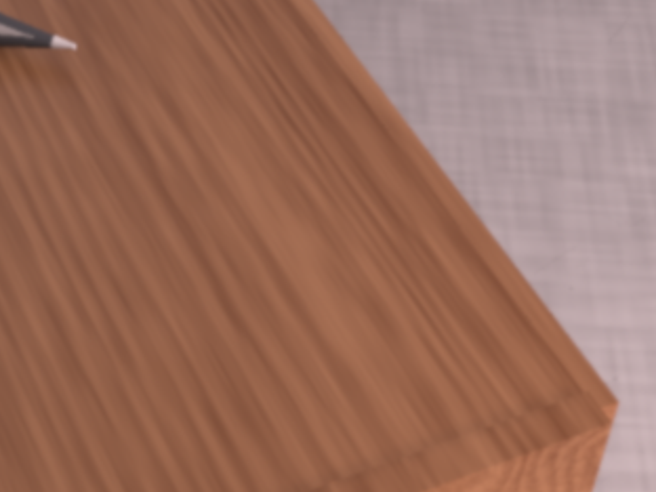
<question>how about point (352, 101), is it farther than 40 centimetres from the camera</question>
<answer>No.</answer>
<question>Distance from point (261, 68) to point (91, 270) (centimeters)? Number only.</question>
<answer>5.7</answer>
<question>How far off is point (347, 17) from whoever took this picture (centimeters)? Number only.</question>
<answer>77.8</answer>
